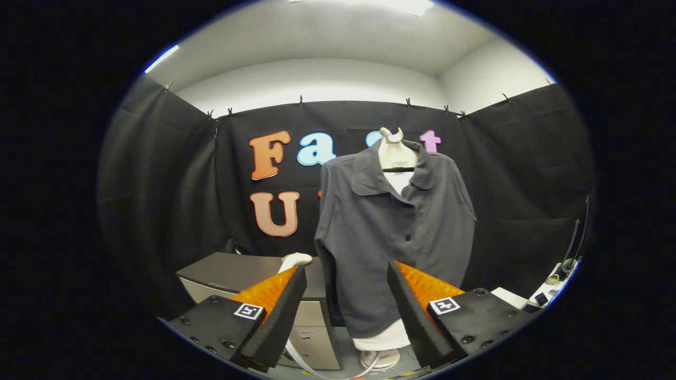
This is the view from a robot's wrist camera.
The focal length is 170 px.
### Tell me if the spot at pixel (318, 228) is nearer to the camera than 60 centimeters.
yes

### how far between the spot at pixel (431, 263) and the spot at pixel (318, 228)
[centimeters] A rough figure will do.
about 34 centimeters

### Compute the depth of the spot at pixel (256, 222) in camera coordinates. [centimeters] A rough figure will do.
about 110 centimeters

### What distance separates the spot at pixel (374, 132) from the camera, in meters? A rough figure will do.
about 1.10 meters

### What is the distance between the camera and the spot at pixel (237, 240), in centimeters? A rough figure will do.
about 108 centimeters

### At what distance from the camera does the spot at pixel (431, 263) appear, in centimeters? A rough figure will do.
about 41 centimeters

